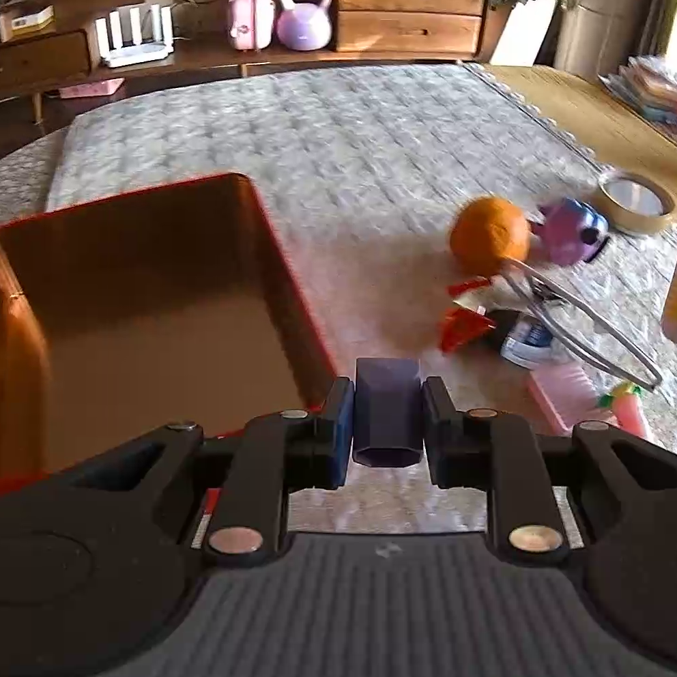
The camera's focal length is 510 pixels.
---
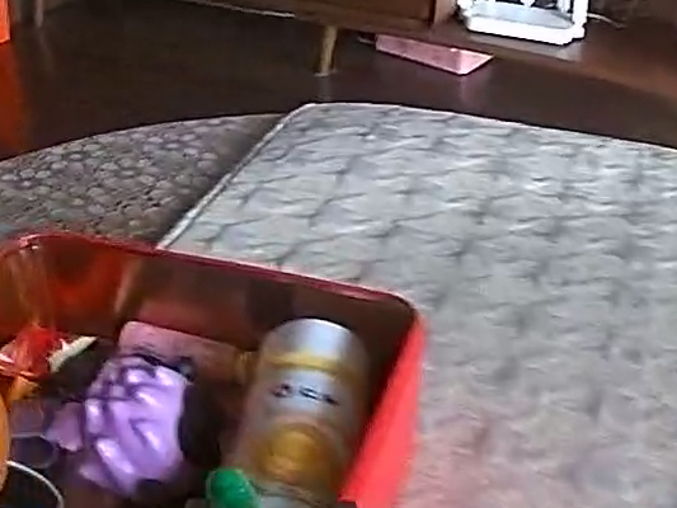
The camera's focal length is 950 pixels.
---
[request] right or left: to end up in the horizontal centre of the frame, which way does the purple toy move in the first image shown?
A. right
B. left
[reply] B.
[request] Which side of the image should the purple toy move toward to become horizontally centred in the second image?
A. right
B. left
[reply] A.
